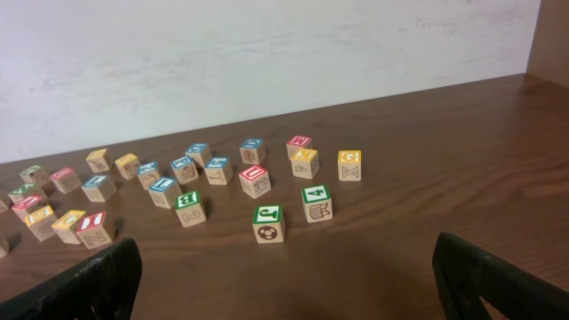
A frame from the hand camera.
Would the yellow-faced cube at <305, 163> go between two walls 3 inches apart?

yep

